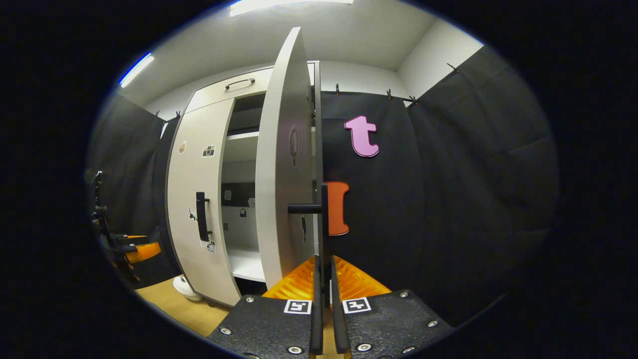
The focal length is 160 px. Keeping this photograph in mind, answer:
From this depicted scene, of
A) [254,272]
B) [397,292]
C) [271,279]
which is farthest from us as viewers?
[254,272]

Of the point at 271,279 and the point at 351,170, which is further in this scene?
the point at 351,170

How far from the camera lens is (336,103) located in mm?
891

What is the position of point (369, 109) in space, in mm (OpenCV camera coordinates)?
(316, -543, 896)

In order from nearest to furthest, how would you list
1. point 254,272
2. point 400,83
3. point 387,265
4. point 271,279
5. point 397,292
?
point 397,292
point 271,279
point 254,272
point 387,265
point 400,83

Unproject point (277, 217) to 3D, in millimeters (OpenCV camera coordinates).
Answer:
(-29, 26, 103)

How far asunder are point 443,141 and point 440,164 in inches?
5.98

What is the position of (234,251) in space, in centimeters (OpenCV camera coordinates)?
(-35.0, 31.3, 53.0)

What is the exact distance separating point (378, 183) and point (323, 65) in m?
1.82

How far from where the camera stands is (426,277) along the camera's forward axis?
61.6cm

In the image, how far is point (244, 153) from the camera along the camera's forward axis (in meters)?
0.55

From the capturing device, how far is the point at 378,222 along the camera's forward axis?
30.64 inches

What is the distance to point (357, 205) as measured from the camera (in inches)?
31.60

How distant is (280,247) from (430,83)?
1985 mm

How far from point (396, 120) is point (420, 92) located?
98.1 centimetres

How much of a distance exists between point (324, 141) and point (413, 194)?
60.8 centimetres

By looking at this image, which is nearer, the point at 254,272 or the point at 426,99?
the point at 254,272

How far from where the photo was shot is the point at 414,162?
0.82m

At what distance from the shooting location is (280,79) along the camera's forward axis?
121mm

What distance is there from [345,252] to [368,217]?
0.24 m

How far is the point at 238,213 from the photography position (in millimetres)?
637

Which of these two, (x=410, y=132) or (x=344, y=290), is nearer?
(x=344, y=290)

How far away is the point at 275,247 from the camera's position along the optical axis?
0.10 metres
